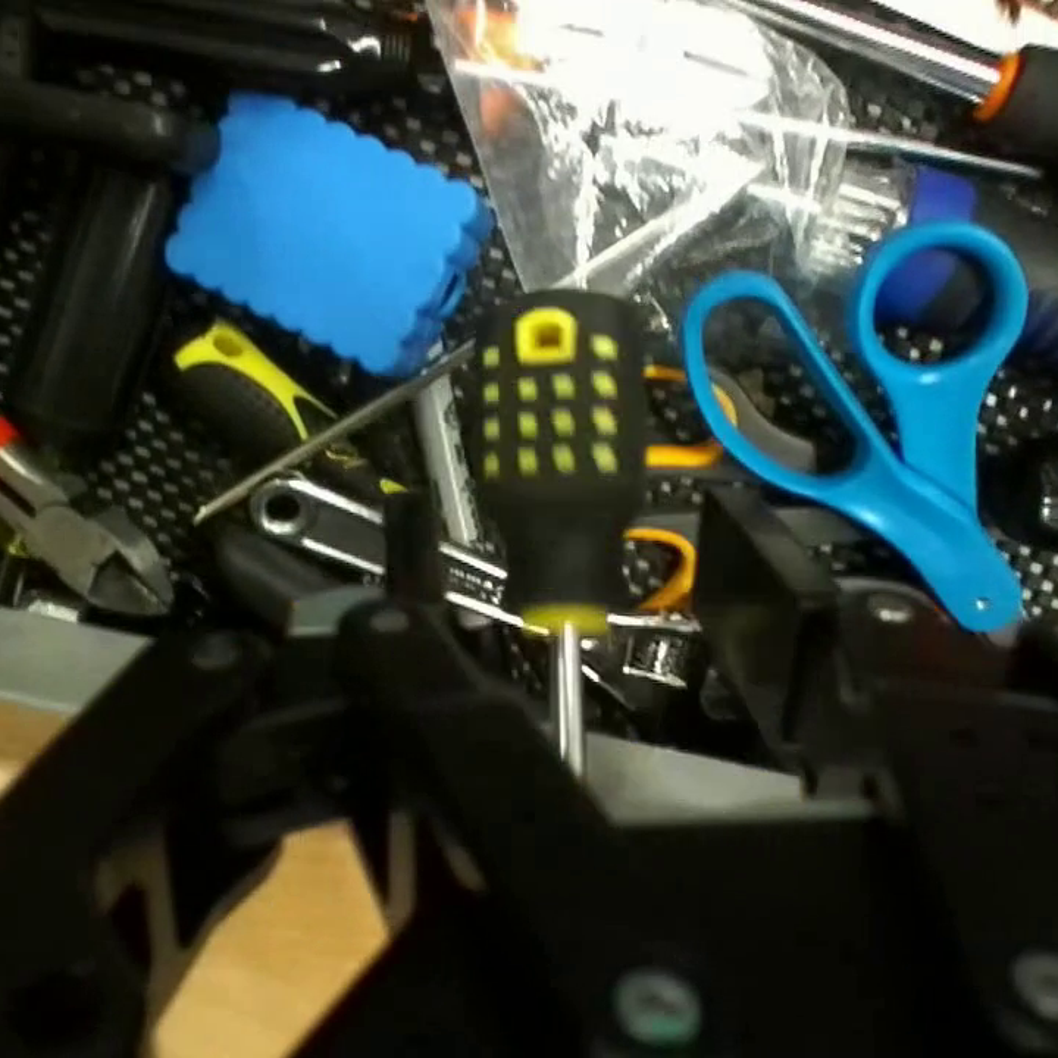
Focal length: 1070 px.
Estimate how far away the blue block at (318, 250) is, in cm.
23.9
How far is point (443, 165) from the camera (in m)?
0.259
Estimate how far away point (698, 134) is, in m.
0.249
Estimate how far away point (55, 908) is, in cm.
8.5
